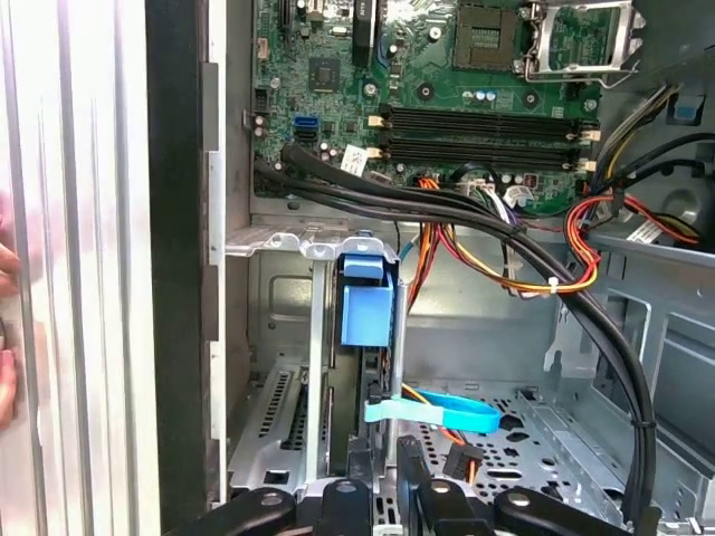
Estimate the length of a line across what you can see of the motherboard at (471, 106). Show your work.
True size ≈ 24.1 cm
Opposite edges: (254, 101), (597, 109)
Size in pixels = √((597 - 254)² + (109 - 101)²) = 343 px
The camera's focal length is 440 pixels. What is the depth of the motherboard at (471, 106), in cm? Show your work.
Distance from the camera = focal length × true size / size in pixels = 440 × 24.1 / 343 = 30.9 cm
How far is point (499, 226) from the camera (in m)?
0.263
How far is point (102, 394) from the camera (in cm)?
36.5
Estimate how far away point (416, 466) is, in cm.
12.6
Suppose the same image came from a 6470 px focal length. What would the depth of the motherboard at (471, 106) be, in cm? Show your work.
Distance from the camera = focal length × true size / size in pixels = 6470 × 24.1 / 343 = 454.6 cm
